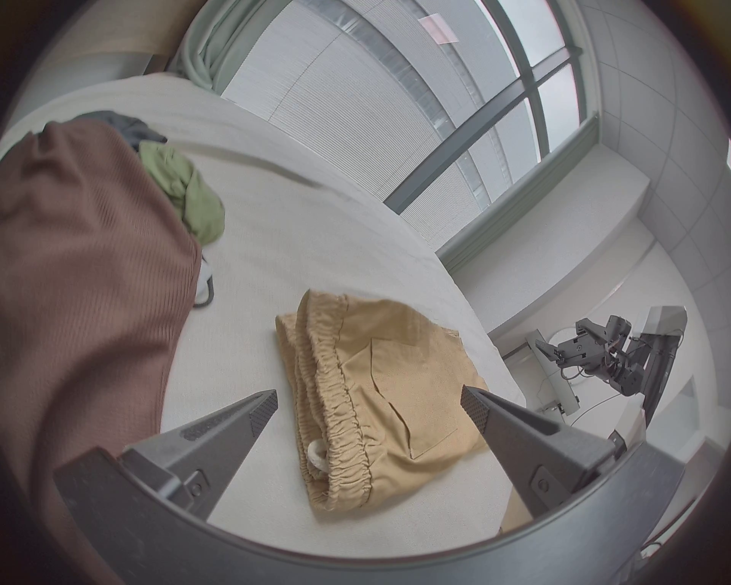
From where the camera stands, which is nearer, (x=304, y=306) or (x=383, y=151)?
(x=304, y=306)

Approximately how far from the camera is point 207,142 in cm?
24.1

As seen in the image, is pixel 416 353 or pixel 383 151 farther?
pixel 383 151

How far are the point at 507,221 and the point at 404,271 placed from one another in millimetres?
1881

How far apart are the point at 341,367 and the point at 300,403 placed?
0.042m

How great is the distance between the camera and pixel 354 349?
6.84 inches

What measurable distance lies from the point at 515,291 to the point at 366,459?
2.183 m

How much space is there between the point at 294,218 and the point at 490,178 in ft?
6.013

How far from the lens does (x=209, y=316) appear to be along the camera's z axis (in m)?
0.131

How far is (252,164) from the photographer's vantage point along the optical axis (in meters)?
0.316

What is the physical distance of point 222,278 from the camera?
157mm

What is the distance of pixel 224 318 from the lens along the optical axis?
0.458 ft

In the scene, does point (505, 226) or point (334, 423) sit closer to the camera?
point (334, 423)

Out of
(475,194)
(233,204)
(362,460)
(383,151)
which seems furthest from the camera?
(475,194)

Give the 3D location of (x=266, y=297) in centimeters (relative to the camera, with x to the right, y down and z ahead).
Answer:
(-9.7, 0.5, 18.2)

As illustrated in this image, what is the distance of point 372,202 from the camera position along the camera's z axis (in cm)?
97.0

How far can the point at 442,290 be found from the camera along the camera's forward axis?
764 mm

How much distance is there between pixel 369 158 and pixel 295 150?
681 mm

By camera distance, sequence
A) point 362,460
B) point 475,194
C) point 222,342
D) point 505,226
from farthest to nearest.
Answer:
point 505,226, point 475,194, point 222,342, point 362,460

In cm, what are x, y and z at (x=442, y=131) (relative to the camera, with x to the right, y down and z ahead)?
(55.0, -113.8, 109.8)

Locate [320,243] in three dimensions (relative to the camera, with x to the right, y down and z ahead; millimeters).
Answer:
(-73, -81, 314)

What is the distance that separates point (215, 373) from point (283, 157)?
0.572 m

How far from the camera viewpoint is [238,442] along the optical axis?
53mm
